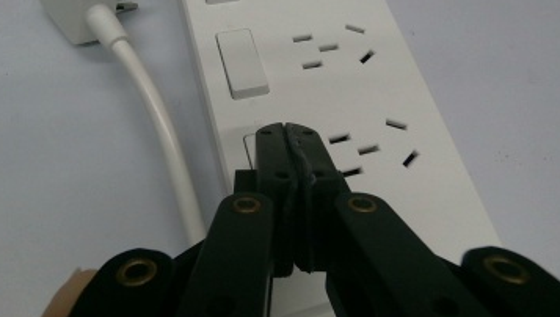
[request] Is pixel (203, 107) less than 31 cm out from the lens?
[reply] Yes.
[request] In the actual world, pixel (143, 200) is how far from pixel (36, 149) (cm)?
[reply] 4.8 cm.
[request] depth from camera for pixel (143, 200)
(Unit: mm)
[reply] 129 mm.
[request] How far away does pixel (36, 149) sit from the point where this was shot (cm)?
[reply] 12.9 cm.
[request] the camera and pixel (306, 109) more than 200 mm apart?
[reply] No.
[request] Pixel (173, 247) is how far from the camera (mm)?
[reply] 125 mm.
